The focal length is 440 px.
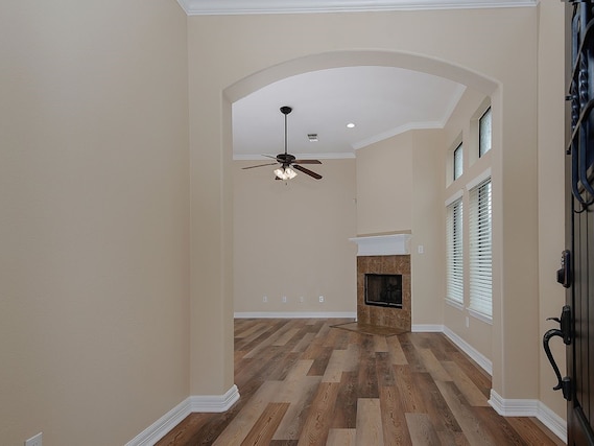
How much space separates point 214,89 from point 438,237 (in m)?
4.61

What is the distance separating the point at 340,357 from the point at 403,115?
357cm

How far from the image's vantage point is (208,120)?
132 inches

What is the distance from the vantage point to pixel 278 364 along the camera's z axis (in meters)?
4.82

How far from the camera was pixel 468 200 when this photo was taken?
5269mm

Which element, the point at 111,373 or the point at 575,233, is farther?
the point at 111,373

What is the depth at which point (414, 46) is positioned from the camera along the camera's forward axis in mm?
3228

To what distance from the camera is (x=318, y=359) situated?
5014mm

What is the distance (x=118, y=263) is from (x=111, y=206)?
1.00 feet

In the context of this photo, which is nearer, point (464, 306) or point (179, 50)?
point (179, 50)

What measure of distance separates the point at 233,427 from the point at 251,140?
5.70 metres

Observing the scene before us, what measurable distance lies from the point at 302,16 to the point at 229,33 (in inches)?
22.3

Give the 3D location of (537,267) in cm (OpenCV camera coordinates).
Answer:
(169, 32, 307)

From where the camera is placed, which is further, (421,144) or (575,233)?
(421,144)

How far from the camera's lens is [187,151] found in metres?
3.31

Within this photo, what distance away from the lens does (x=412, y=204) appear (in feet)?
22.5

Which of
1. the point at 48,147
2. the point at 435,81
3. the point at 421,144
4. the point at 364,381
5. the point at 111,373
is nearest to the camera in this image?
the point at 48,147

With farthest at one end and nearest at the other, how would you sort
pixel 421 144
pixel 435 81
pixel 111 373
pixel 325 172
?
1. pixel 325 172
2. pixel 421 144
3. pixel 435 81
4. pixel 111 373

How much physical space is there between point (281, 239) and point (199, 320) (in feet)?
18.9

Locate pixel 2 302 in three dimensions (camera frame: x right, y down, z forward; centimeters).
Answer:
(-104, 28, 160)

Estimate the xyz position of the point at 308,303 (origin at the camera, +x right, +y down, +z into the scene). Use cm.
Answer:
(23, 161, 885)

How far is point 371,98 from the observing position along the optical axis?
18.9 ft

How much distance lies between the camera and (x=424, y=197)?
686cm
